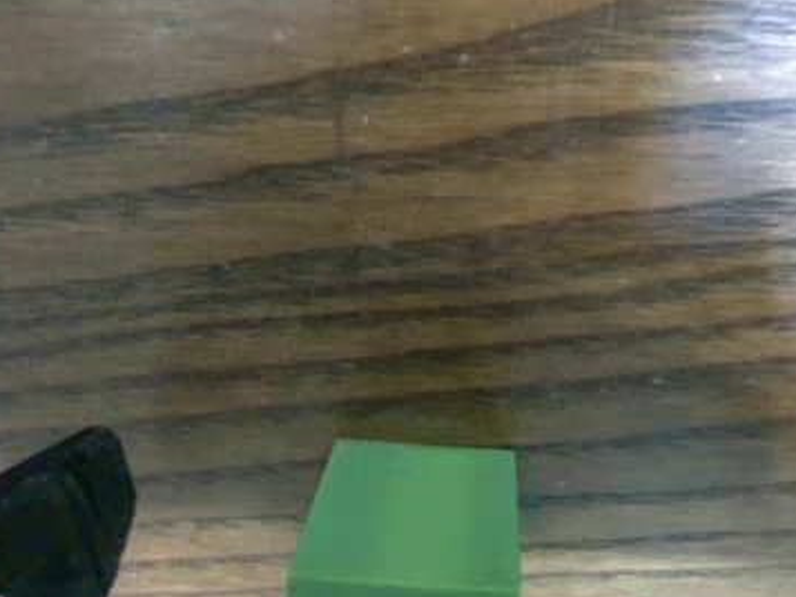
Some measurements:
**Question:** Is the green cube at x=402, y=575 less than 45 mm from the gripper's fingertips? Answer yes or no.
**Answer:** Yes

